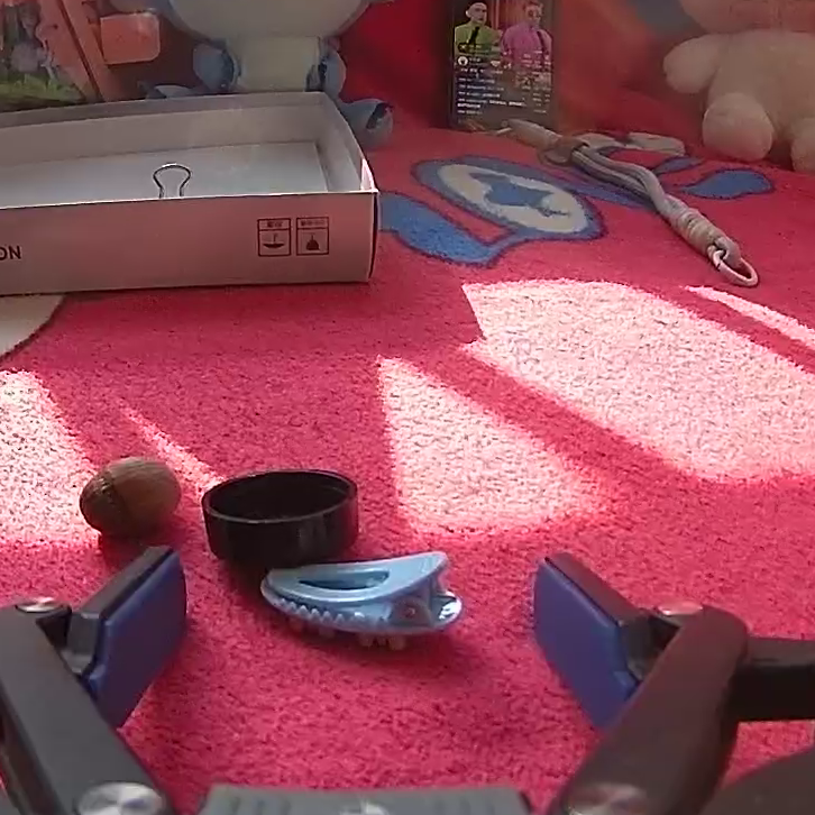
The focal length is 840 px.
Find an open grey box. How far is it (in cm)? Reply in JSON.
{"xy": [42, 256], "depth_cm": 29.5}
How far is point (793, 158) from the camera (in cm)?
49.9
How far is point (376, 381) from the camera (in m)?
0.254
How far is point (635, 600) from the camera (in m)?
0.166
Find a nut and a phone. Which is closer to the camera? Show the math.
Nut: at (128, 497), depth: about 18.3 cm
Phone: at (502, 26), depth: about 57.5 cm
Comparison: 18.3 < 57.5
Closer to the camera: nut
